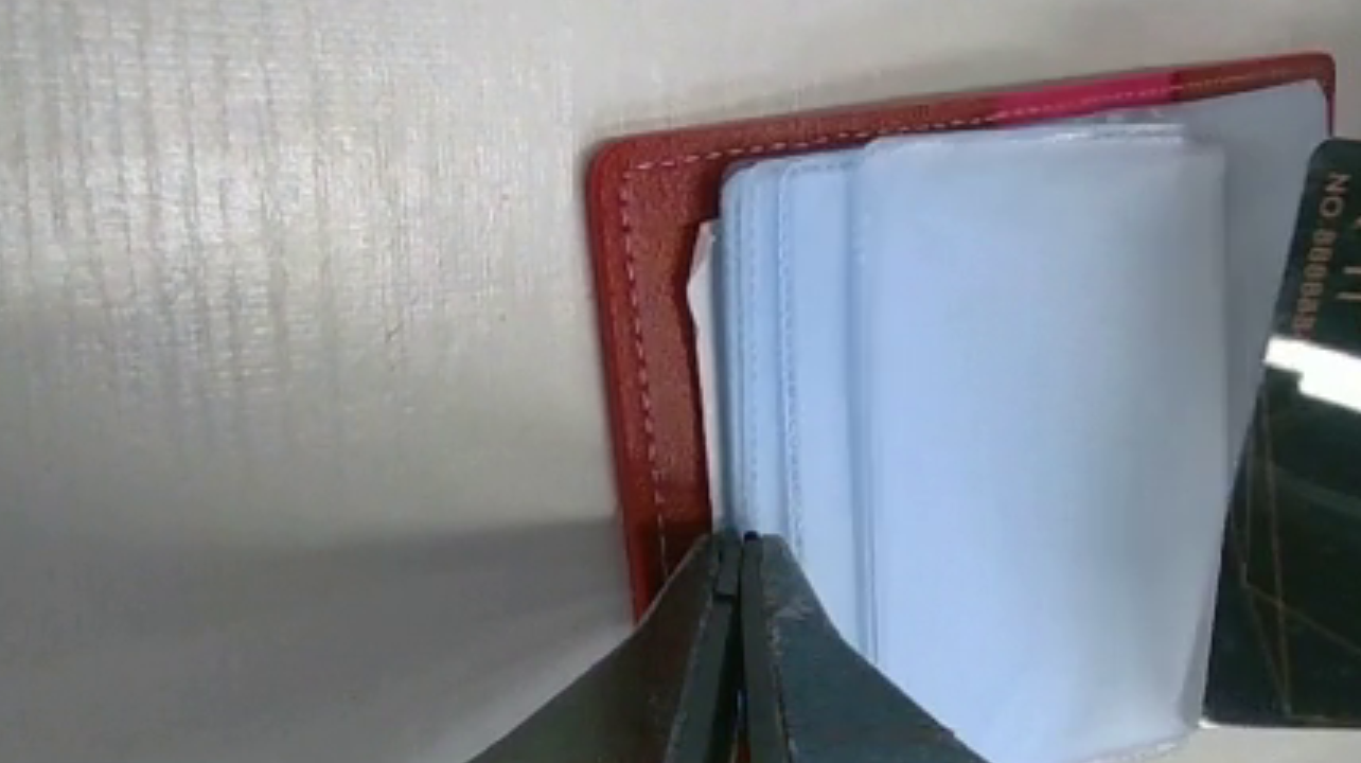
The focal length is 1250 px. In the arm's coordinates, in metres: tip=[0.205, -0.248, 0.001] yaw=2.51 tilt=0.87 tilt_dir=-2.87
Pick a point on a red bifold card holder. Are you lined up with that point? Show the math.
Red bifold card holder: at (656, 182)
Where the gripper would land if lowered straight down: (731, 560)
Gap right in the picture ~ -0.009 m
Gap up in the picture ~ 0.044 m
Picture right, in the arm's axes = (cos(yaw), sin(yaw)) = (cos(2.51), sin(2.51)) = (-0.807, 0.590)
Picture up, in the arm's axes = (-sin(yaw), cos(yaw)) = (-0.590, -0.807)
Move = gap right * picture right + gap up * picture up = -0.009 * (-0.807, 0.590) + 0.044 * (-0.590, -0.807) = (-0.019, -0.041) m
Target = tip + move = (0.205, -0.248) + (-0.019, -0.041) = (0.186, -0.289) m
Length of the move = sqrt((-0.019)**2 + (-0.041)**2) = 0.045 m
Lined up (within 0.02 m)? 0.045 >= 0.02, so no
